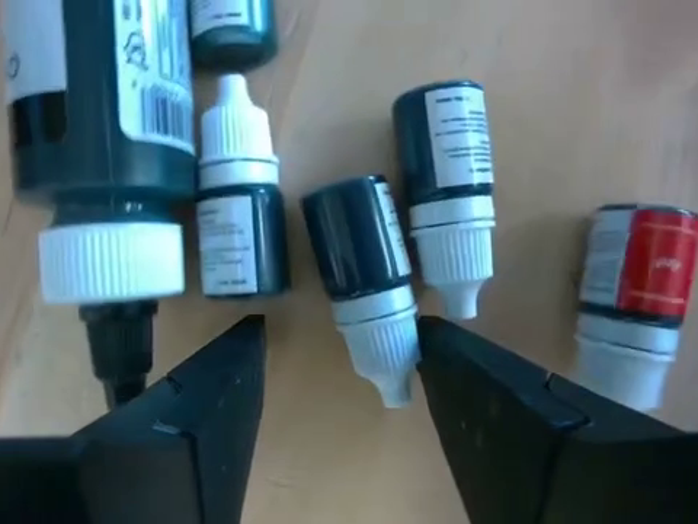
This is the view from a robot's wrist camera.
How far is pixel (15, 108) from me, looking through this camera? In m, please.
0.077 m
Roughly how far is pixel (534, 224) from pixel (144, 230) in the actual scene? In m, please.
0.084 m
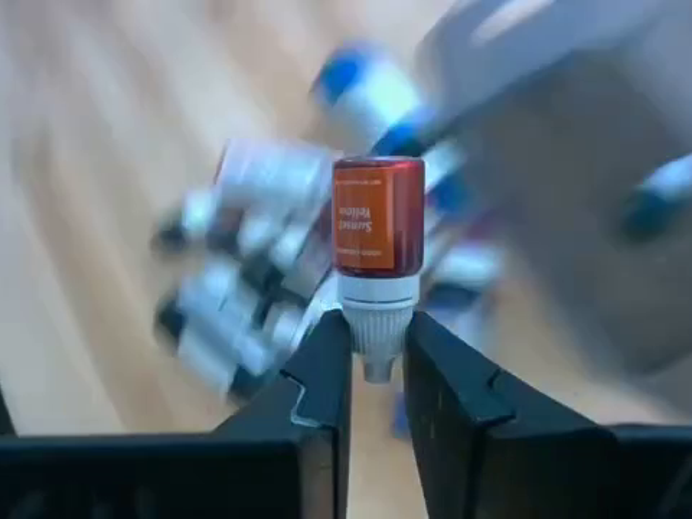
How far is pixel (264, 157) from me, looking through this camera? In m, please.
0.304 m
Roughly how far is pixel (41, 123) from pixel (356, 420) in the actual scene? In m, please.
0.310 m
